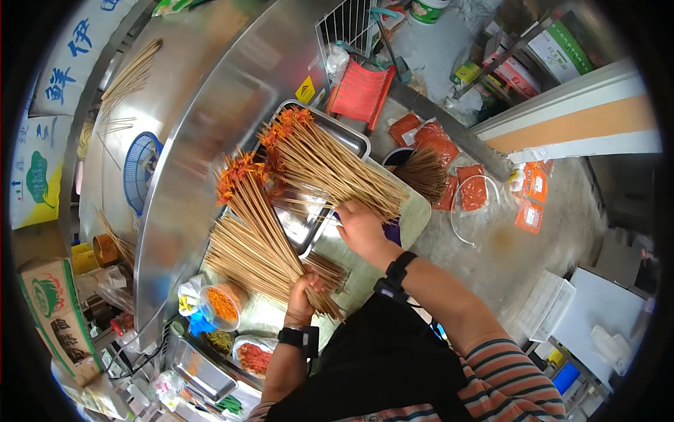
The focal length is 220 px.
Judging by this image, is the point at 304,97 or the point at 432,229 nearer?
the point at 304,97

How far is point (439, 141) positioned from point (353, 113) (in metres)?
0.527

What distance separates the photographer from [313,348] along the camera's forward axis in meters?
0.363

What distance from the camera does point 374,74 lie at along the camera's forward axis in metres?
0.772

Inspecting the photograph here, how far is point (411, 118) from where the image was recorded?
1055 mm

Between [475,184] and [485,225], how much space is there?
0.850ft

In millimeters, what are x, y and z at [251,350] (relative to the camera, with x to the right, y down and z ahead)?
(-343, 550, 664)

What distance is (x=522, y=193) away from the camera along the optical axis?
3.352ft

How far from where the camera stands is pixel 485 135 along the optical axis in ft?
3.153

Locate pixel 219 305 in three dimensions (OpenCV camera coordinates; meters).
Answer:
(-0.403, 0.323, 0.590)

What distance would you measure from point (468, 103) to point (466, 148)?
0.398 m

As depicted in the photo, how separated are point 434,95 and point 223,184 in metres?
1.484

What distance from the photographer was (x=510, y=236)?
3.449 feet

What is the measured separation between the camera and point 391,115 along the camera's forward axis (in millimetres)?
1065

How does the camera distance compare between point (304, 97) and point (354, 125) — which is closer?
point (304, 97)

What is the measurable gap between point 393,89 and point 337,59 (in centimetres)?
53.0

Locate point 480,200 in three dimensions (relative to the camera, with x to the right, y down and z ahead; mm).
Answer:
(826, -55, 1072)

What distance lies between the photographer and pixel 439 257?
1.140 meters

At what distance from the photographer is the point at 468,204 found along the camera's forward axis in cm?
108.2

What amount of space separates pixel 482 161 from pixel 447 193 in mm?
326
